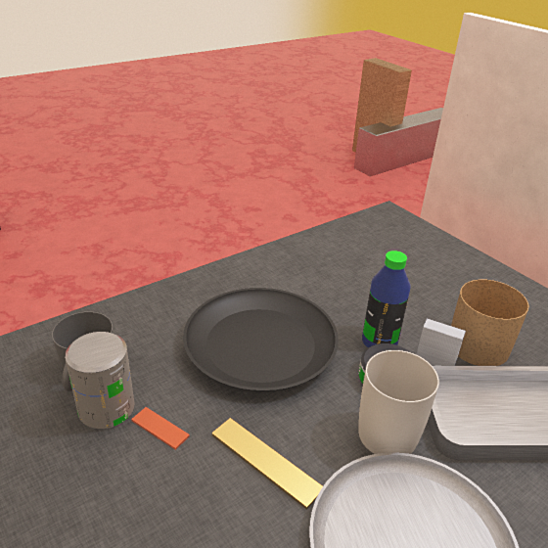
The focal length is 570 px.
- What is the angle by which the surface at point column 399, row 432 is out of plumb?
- around 2 degrees
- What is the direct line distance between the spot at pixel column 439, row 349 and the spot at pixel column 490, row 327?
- around 80 mm
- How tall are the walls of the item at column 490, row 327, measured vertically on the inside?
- around 87 mm
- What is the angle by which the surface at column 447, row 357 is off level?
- around 90 degrees
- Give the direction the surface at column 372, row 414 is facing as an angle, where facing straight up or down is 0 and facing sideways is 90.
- around 89 degrees
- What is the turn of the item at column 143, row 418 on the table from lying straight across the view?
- around 35 degrees
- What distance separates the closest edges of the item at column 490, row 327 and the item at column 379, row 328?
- around 79 mm
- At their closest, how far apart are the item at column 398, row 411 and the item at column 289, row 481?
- around 86 mm
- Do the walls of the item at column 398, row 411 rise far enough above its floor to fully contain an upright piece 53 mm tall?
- yes
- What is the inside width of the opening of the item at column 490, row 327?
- around 97 mm
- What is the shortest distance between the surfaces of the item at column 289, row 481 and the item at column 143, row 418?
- around 29 mm
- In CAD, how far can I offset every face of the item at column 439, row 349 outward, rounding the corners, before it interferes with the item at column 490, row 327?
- around 27 mm
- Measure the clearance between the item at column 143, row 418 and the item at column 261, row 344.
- around 83 mm
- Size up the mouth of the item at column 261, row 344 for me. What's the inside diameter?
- around 228 mm
